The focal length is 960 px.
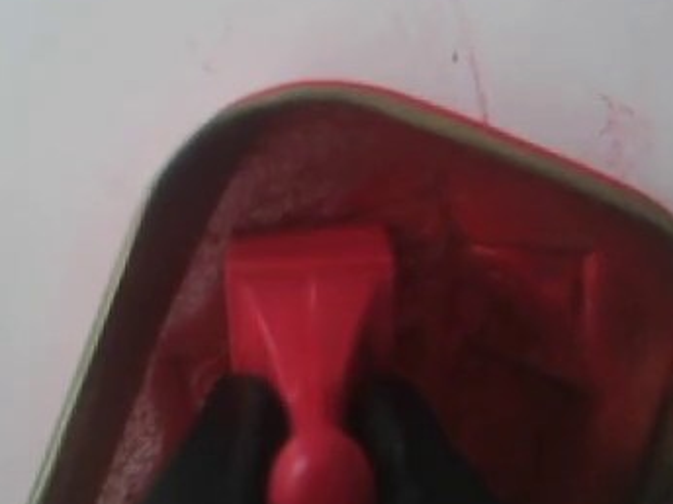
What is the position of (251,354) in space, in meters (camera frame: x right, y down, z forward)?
(-0.010, 0.012, 0.112)

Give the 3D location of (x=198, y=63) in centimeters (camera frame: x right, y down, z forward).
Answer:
(-1.9, -2.6, 13.3)

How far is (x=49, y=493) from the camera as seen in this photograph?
14.4 centimetres

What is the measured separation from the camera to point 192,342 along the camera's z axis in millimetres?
133

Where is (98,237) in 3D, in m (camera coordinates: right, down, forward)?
(-0.034, -0.002, 0.138)

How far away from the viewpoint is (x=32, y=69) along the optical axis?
0.443 feet

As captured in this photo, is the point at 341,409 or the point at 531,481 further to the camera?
the point at 531,481

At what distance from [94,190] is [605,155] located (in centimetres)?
7.2

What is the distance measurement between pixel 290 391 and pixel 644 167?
2.47 inches

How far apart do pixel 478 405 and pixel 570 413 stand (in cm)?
1.3

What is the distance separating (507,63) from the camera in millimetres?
134

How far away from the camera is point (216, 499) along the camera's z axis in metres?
0.090

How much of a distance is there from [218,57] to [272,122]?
1.3 cm

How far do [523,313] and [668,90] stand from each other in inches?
1.45

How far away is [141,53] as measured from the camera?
0.133 m

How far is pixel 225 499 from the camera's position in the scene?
90 millimetres

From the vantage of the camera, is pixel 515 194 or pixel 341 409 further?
pixel 515 194

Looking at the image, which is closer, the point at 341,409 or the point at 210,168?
the point at 341,409

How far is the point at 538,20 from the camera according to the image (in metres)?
0.133

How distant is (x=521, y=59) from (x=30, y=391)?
0.086m

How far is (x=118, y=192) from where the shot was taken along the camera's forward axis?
137 millimetres
